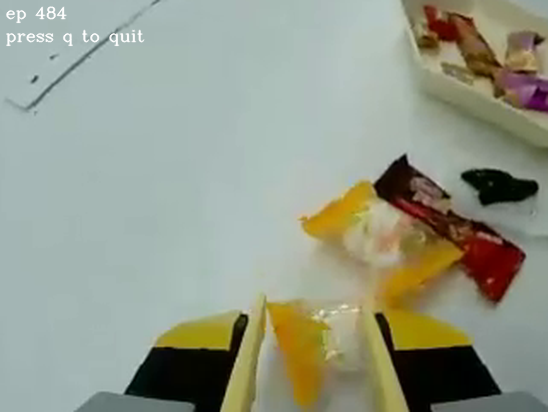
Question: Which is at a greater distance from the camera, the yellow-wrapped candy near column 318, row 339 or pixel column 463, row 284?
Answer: Pixel column 463, row 284.

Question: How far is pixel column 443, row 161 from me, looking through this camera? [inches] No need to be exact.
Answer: 8 in.

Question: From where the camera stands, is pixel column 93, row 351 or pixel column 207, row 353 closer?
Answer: Pixel column 207, row 353.

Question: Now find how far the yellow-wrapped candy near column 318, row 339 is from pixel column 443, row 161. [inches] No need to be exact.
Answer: 6 in.

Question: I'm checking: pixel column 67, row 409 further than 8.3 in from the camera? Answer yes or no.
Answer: No.

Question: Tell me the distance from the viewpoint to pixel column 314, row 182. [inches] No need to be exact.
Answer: 8 in.

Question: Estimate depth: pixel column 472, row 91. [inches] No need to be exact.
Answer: 8 in.

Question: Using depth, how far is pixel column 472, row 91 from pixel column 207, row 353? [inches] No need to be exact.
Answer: 9 in.

